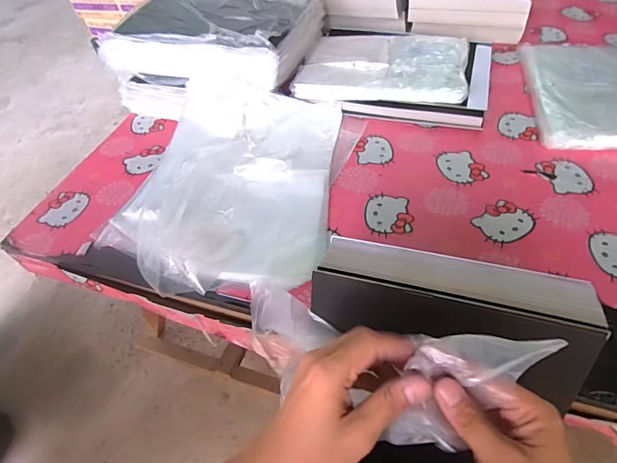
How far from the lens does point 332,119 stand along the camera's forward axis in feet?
2.594

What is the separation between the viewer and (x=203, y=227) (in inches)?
23.89

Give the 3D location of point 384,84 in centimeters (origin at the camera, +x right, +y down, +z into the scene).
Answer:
(14.9, -28.9, 76.3)

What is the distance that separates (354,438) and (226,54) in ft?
2.199

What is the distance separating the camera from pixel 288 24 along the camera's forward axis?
2.565 ft

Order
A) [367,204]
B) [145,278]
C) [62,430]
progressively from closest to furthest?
[145,278] < [367,204] < [62,430]

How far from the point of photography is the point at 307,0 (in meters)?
0.844

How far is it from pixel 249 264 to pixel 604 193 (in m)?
0.562

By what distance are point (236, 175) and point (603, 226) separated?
1.864 feet

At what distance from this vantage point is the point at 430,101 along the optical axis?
74.2 cm

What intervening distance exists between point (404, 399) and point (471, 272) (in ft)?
0.549

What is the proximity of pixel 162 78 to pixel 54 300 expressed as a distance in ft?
4.373

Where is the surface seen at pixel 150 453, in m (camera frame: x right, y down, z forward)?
(-0.518, 0.727, 1.328)

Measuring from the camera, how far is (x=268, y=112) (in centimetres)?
78.2

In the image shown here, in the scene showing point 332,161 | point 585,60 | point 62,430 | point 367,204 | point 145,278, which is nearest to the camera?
point 145,278

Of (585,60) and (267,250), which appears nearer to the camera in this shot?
(267,250)

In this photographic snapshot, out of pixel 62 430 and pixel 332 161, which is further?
pixel 62 430

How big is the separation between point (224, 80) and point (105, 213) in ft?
1.043

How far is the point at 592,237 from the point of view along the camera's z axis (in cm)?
56.4

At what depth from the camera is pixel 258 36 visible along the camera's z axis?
707 mm

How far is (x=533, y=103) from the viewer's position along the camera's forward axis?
75.7cm

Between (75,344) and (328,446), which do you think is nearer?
(328,446)

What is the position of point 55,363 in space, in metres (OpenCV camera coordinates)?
(-0.935, 0.484, 1.489)
